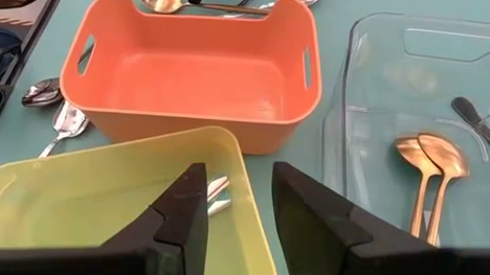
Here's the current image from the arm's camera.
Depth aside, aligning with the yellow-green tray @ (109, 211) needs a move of 8.9 cm to the left and 11.5 cm down.
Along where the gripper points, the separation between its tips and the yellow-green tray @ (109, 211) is 14.7 cm.
